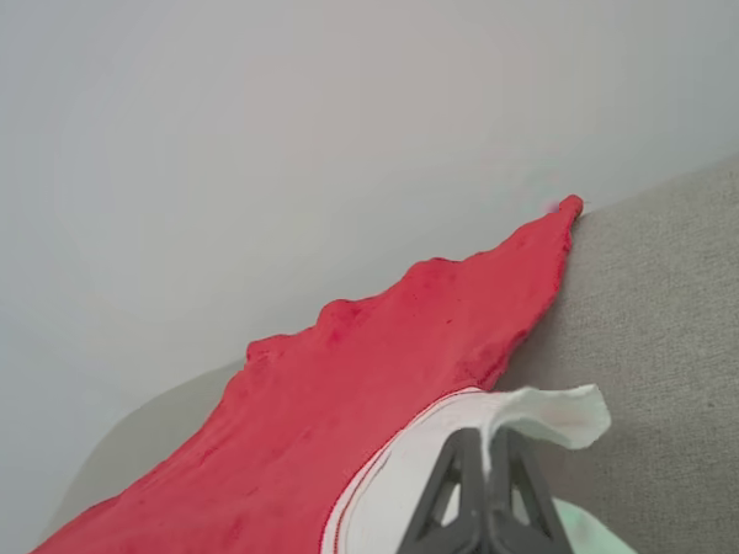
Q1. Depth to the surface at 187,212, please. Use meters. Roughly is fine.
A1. 0.73 m.

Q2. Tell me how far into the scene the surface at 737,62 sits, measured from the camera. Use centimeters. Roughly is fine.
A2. 49 cm.

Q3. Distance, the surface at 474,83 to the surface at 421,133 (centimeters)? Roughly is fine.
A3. 7 cm.

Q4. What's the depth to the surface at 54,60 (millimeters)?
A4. 645 mm.

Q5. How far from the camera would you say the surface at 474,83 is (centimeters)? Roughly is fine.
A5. 56 cm.

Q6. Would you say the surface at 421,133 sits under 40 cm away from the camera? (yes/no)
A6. No.

